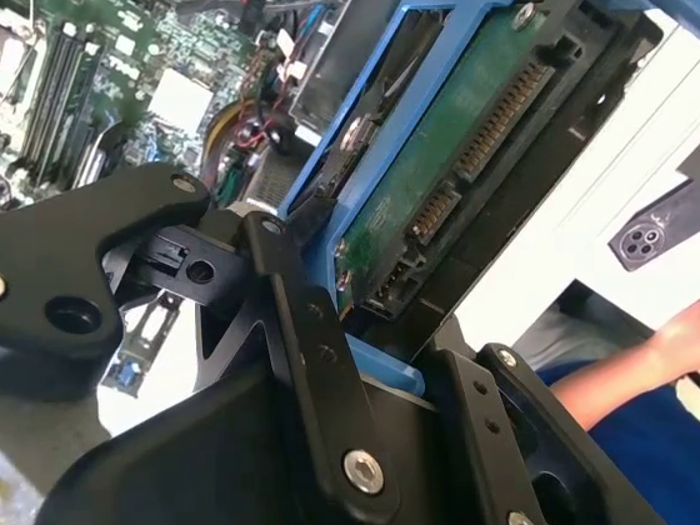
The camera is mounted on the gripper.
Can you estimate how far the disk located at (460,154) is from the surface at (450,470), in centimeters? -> About 6.2 cm apart.
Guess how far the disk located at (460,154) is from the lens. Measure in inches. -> 4.1 in.
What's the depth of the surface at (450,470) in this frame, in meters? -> I'd say 0.087 m.
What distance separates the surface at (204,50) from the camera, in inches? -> Roughly 16.5 in.
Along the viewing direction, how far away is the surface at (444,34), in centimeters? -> It's roughly 13.3 cm from the lens.
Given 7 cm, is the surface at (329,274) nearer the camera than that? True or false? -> false
